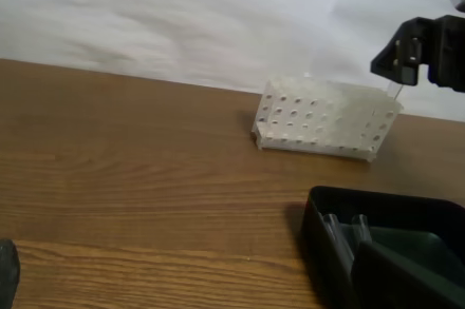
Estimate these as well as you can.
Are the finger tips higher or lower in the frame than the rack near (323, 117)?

lower

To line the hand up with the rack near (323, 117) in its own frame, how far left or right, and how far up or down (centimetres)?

right by 18.0 cm, then down by 11.0 cm

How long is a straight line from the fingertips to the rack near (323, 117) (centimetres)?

41.7 cm

